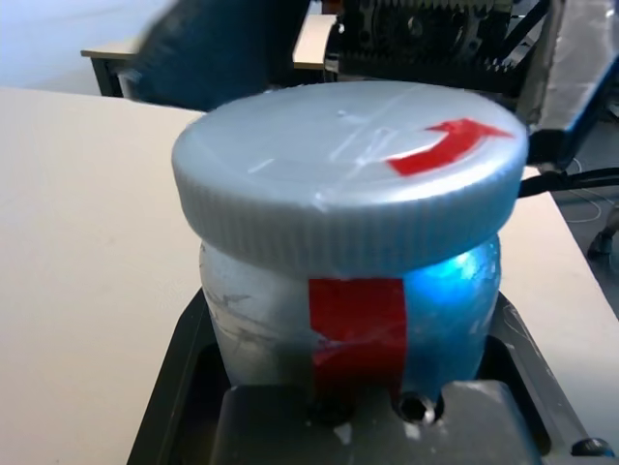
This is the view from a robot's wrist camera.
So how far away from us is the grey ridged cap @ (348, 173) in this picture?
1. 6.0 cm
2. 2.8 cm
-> 1
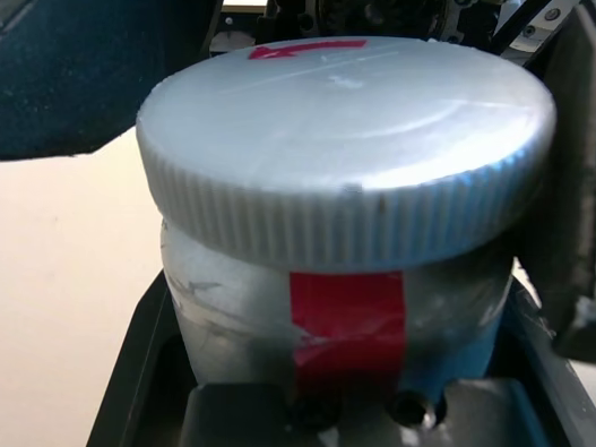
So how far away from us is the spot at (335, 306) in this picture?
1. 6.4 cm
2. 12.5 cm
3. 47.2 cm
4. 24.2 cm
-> 1
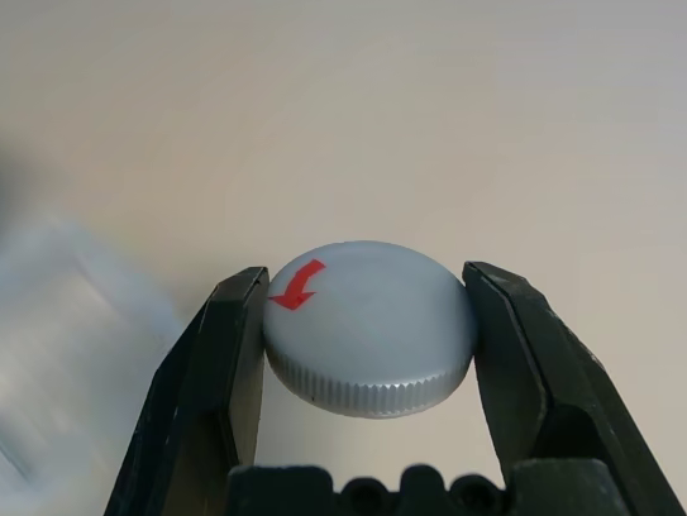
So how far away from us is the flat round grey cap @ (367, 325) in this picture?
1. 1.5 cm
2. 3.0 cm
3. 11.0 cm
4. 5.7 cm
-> 3
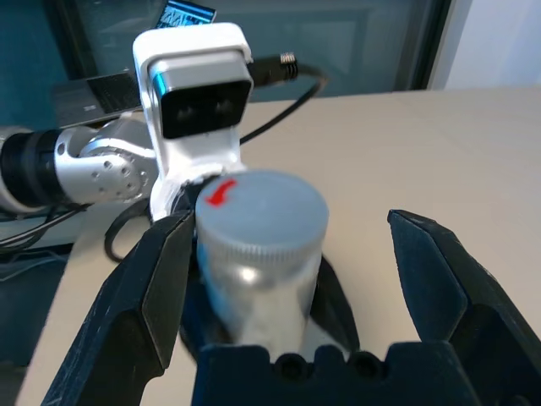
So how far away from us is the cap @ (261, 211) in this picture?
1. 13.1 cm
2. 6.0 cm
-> 1
